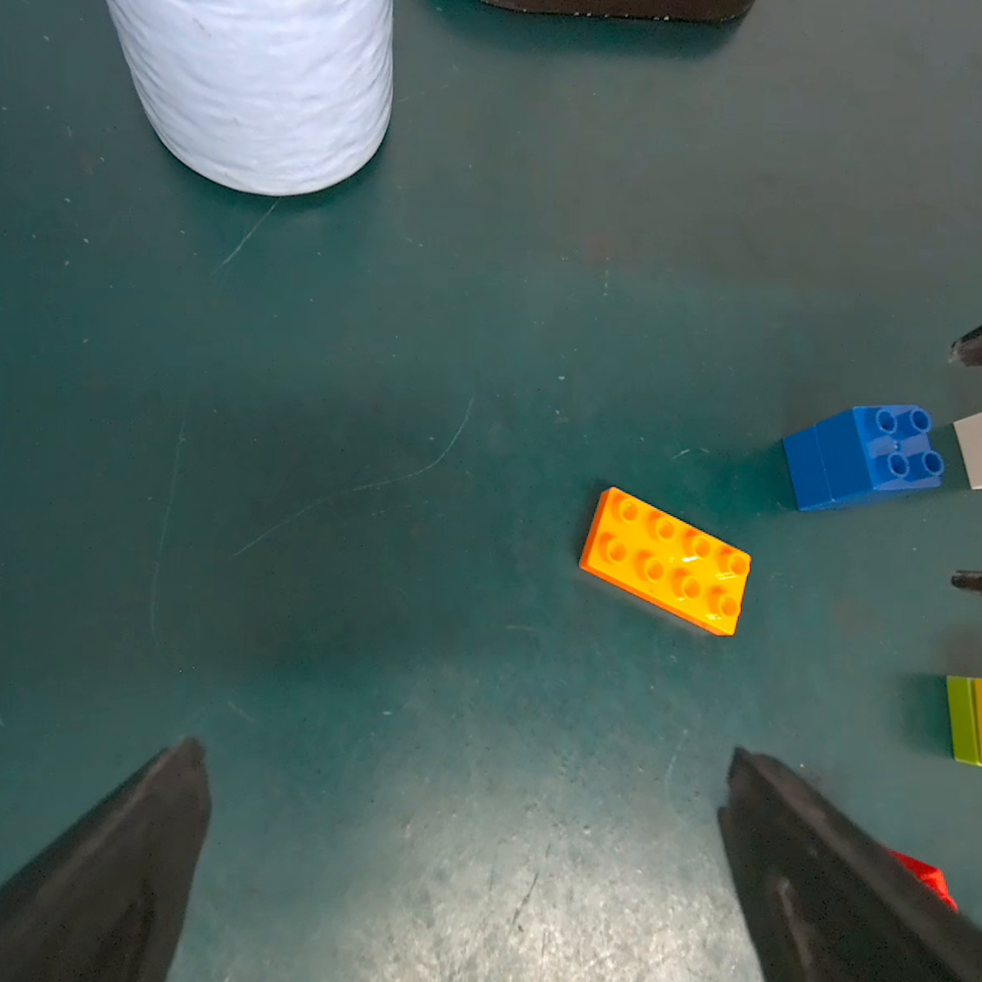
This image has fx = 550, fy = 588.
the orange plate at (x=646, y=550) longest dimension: 6 centimetres
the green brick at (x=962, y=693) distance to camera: 22 centimetres
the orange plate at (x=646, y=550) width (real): 3 centimetres
